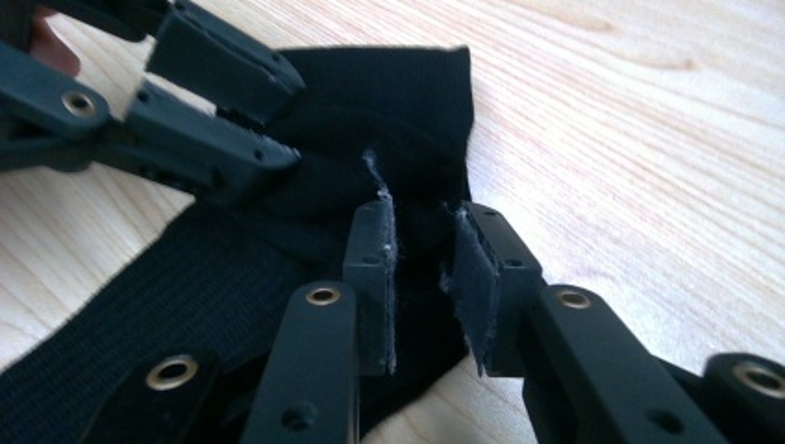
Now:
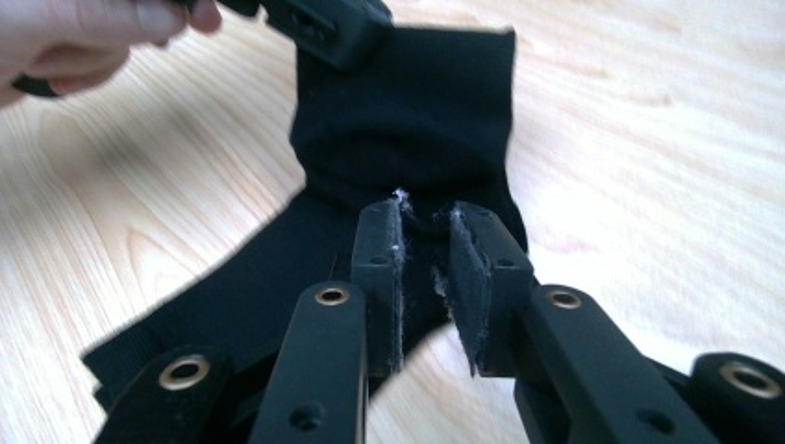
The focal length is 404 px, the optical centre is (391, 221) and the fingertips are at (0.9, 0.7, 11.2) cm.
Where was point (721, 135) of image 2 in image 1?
[759, 112]
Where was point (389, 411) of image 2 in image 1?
out of view
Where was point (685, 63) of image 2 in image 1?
[711, 16]
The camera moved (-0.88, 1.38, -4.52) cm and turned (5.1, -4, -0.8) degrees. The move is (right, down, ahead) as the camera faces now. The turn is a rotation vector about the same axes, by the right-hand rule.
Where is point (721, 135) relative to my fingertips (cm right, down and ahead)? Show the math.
Match in image 1: (759, 112)
Lens distortion: small
With the camera's turn undone = (759, 112) rotated by (-5.1, 4, 0.8) degrees = (807, 149)
Shift in x = 807 - 721 = 86 px
Pixels from centre = 807 - 391 = 416 px
Depth = (focal length × move right - pixels from centre × move ahead) / shift = (404 × (-0.88) - 416 × (-4.52)) / 86 = (-355.52 - (-1880.32)) / 86 = 1524.8 / 86 = 17.7 cm
Right of the camera = (x - centre x) × depth / focal length = (721 - 391) × 17.7 / 404 = 14.5 cm
Down from the camera = (y - centre y) × depth / focal length = (135 - 221) × 17.7 / 404 = -3.8 cm
Offset = (right, down, depth) - fingertips = (14.5, -3.8, 17.7) - (0.9, 0.7, 11.2) = (13.6, -4.5, 6.5) cm
Between the fingers? no
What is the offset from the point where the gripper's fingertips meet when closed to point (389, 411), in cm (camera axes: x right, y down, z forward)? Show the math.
Match in image 1: out of view, so can't triangulate
Depth ≈ 13.0 cm
Right of the camera = (x - centre x) × depth / focal length = (389 - 391) × 13.0 / 404 = -0.1 cm
Down from the camera = (y - centre y) × depth / focal length = (411 - 221) × 13.0 / 404 = 6.1 cm
Offset = (right, down, depth) - fingertips = (-0.1, 6.1, 13.0) - (0.9, 0.7, 11.2) = (-1.0, 5.4, 1.8) cm
Between the fingers? no
